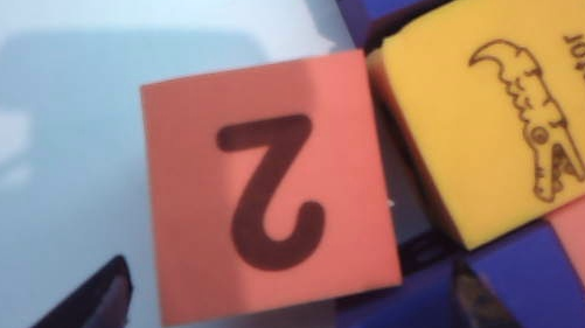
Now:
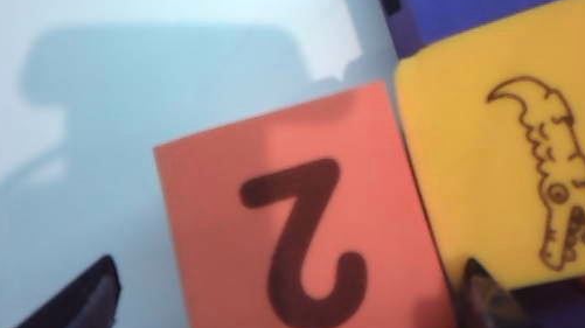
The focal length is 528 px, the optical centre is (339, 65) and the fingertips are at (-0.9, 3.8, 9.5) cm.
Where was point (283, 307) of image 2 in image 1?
[244, 246]
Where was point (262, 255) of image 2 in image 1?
[230, 197]
